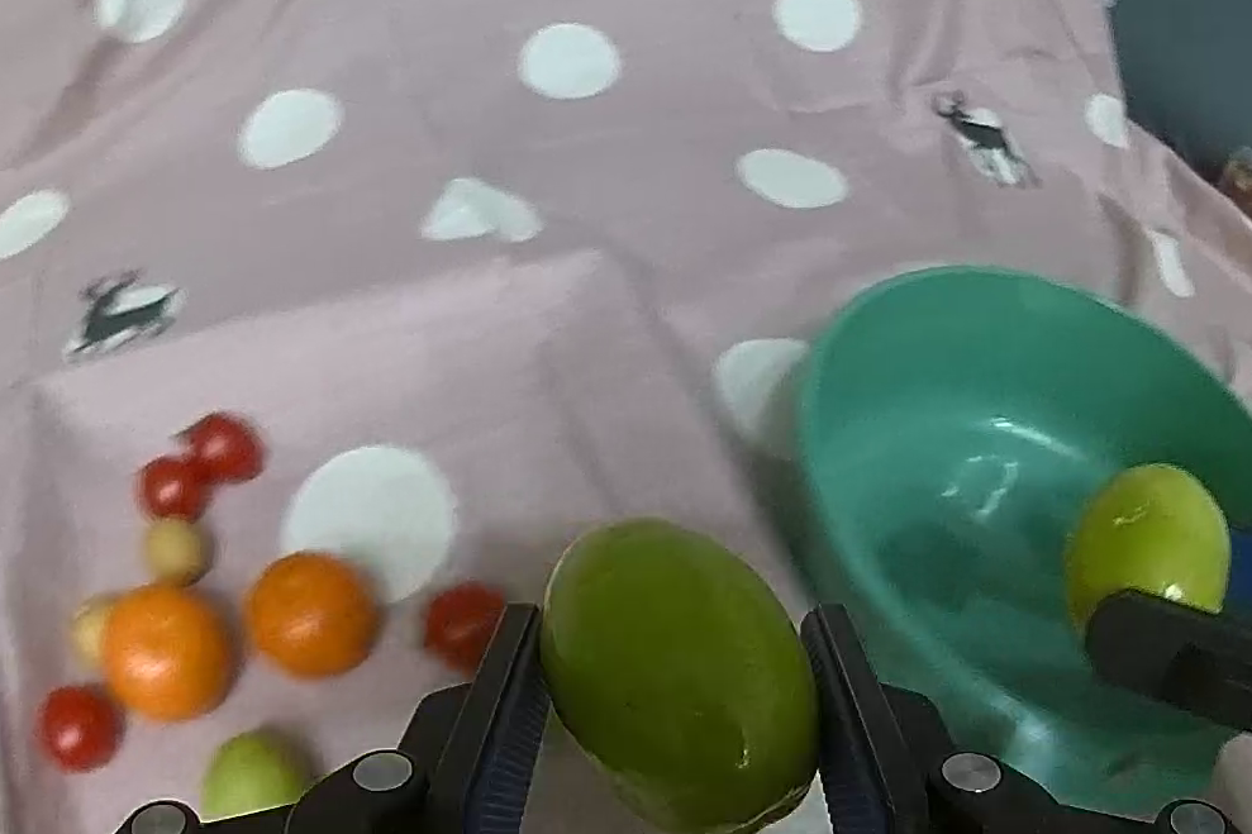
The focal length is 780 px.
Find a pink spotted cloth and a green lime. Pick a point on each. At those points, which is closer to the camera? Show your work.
Pink spotted cloth: pixel (484, 155), depth ≈ 44.3 cm
Green lime: pixel (674, 657), depth ≈ 9.1 cm
Depths: 9.1 < 44.3
Closer to the camera: green lime
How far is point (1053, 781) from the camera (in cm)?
16.6
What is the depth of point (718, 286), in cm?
38.5
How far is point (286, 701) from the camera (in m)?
0.225
